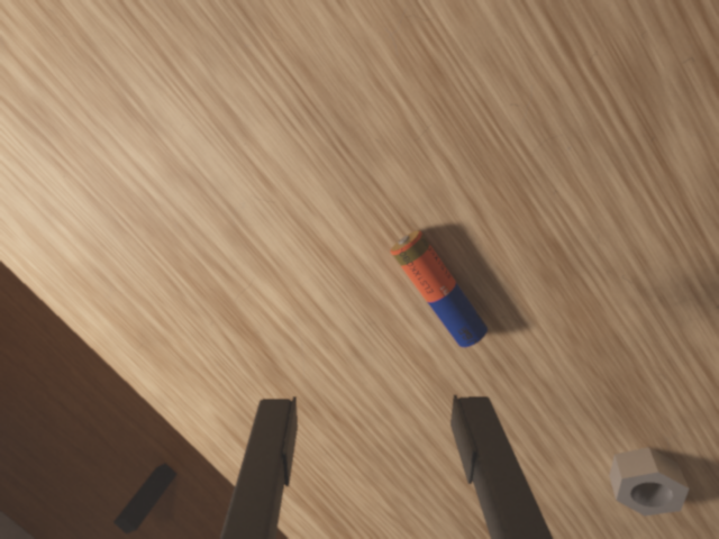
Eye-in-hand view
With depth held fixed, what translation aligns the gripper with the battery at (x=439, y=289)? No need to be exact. 0.04m right / 0.02m up
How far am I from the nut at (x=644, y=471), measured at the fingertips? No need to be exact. approximately 0.17m
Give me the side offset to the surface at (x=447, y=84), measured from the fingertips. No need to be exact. 0.03m right
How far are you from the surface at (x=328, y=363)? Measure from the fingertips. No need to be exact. approximately 0.11m
